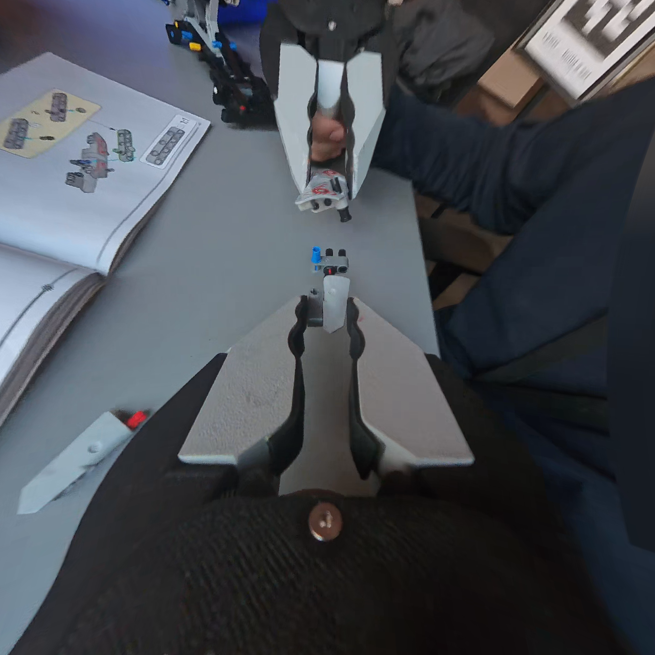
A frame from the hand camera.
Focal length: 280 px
<question>How far from the camera would you say the grey table at column 218, row 266 is? Use a full sentence.</question>
<answer>The grey table at column 218, row 266 has a depth from the camera of 19cm.</answer>
<question>So how far is the grey table at column 218, row 266 from the open instruction booklet at column 84, row 172? Use a full sentence.</question>
<answer>The distance separating the grey table at column 218, row 266 and the open instruction booklet at column 84, row 172 is roughly 10cm.</answer>
<question>How far are the blue pin at column 316, row 254 and the navy sleeve at column 501, row 165 from each other? Use a full sentence.</question>
<answer>The navy sleeve at column 501, row 165 lies at a distance from the blue pin at column 316, row 254 of about 33cm.</answer>
<question>How far does the camera sit from the navy sleeve at column 501, row 165? Use a full sentence.</question>
<answer>The navy sleeve at column 501, row 165 lies at roughly 35cm from the camera.</answer>
<question>Camera distance of the open instruction booklet at column 84, row 172? Use a full sentence.</question>
<answer>From where the picture was taken, the open instruction booklet at column 84, row 172 is about 18cm away.</answer>
<question>What's the depth of the spot at column 287, row 90 in this frame? Use a full sentence.</question>
<answer>The camera depth at the spot at column 287, row 90 is 18cm.</answer>
<question>What's the depth to the small grey panel assembly at column 334, row 299? Use a full sentence.</question>
<answer>From the lens, the small grey panel assembly at column 334, row 299 is about 15cm away.</answer>
